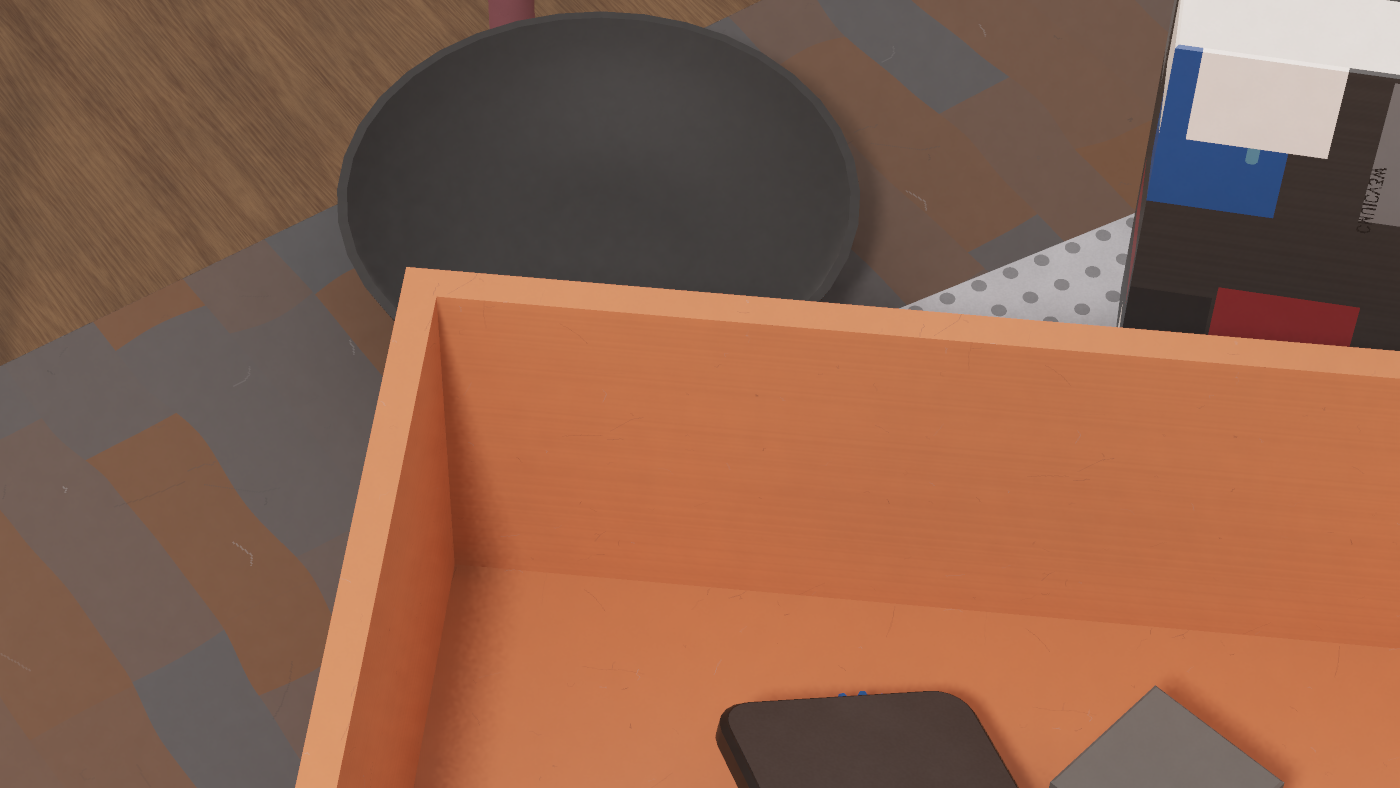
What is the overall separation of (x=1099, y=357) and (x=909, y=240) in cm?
19.6

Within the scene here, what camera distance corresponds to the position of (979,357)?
0.810 metres

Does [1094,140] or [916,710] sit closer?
[916,710]

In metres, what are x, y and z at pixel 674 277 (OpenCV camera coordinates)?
(-0.008, -0.037, 0.975)

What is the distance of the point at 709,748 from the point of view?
33.96 inches

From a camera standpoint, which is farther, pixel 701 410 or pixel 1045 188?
pixel 1045 188

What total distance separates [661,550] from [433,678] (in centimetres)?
7.5

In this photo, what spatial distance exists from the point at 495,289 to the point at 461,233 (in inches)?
6.76

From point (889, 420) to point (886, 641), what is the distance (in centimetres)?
8.4

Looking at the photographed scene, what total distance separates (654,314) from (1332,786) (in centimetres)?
23.3

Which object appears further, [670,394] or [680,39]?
[680,39]

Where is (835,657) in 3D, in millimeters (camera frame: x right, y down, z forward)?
(39, 75, 883)

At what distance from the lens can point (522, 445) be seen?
85.7 centimetres

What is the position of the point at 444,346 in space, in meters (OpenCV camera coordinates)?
(-0.068, -0.013, 0.828)

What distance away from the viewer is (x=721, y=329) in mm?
812

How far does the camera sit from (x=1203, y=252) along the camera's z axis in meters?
0.878

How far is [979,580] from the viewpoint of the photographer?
0.884m

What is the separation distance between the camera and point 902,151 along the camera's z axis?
1.019 meters

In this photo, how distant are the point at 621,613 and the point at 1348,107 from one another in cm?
25.0

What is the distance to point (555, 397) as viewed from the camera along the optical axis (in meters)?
0.839

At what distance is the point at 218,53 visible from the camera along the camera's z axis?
84.83 inches
